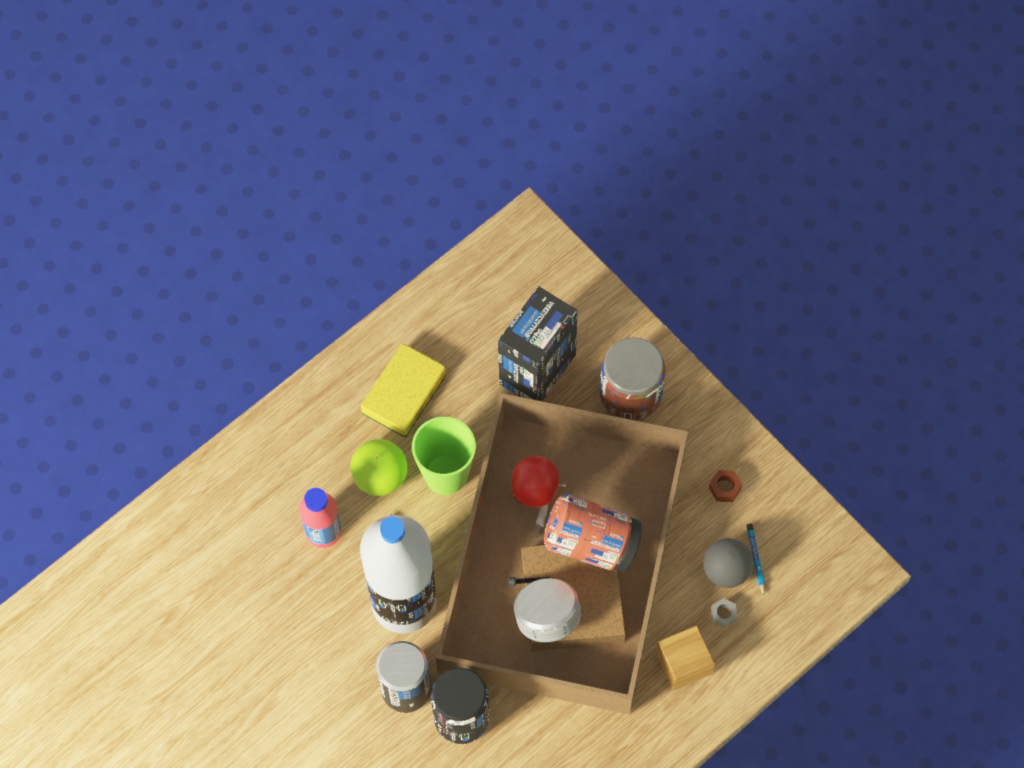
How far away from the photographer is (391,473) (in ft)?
10.753

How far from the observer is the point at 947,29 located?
14.614 feet

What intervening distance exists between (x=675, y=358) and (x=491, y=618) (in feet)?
1.496

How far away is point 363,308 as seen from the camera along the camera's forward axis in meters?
4.255

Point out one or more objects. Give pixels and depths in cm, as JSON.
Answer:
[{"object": "block", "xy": [685, 657], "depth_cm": 318.5}, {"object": "jar", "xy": [460, 705], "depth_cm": 308.9}]

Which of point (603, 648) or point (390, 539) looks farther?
point (603, 648)

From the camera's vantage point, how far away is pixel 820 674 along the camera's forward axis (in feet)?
13.135

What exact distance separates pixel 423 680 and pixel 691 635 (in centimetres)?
36.1

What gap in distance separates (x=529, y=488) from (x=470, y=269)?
390 millimetres

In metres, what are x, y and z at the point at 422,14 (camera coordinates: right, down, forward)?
(-0.164, -0.679, 4.474)

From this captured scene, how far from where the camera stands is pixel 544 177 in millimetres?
4348

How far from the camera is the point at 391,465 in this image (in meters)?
3.278

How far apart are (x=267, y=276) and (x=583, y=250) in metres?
0.970

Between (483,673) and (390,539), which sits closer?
(390,539)

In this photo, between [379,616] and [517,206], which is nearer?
[379,616]

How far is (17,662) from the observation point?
324.8cm

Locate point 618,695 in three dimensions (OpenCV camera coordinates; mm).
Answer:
(138, 403, 3148)

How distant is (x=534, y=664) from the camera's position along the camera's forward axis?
3.238 m
